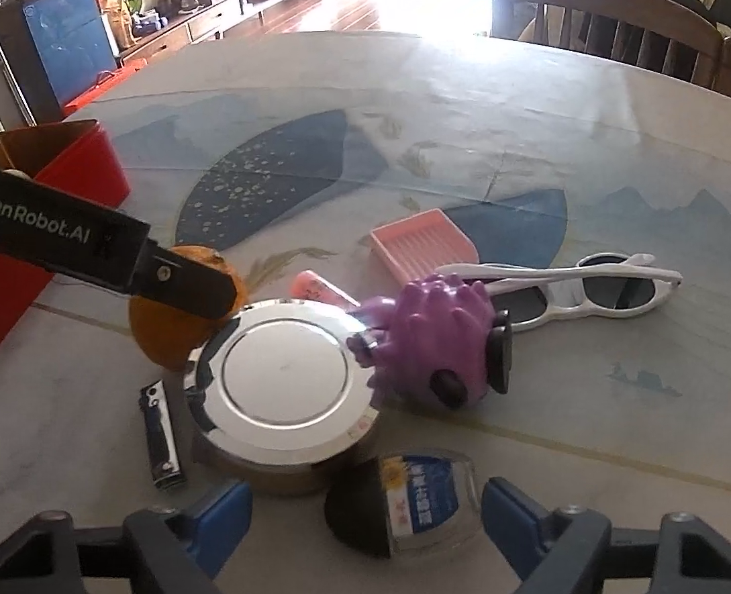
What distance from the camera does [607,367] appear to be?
0.660 ft

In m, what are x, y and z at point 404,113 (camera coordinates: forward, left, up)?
(0.373, -0.030, 0.145)

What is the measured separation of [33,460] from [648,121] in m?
0.491

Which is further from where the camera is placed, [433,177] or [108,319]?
[433,177]

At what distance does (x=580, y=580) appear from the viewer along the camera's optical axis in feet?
0.201

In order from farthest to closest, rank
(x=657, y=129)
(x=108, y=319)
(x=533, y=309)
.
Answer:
(x=657, y=129) → (x=108, y=319) → (x=533, y=309)

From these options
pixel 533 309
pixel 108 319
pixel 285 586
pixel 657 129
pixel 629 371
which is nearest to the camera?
pixel 285 586

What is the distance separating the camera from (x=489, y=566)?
0.149 metres

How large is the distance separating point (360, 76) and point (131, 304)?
330 mm

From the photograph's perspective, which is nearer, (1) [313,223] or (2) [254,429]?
(2) [254,429]

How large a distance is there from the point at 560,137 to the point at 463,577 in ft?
1.009

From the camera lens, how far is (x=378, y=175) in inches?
12.39

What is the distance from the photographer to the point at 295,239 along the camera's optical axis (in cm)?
27.7

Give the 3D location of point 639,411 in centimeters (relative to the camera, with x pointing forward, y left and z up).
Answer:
(18.4, -11.6, -4.5)

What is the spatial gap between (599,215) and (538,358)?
11.9cm

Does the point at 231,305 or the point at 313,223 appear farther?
the point at 313,223

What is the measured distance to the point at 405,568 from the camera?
152mm

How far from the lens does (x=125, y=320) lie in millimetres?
249

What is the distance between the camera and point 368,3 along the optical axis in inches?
137.06

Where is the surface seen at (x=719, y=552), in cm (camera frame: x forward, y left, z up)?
(6.2, -6.3, -4.2)

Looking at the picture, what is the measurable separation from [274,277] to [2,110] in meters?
2.305

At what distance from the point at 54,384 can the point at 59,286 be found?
0.083 metres

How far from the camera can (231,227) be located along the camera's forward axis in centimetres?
29.3
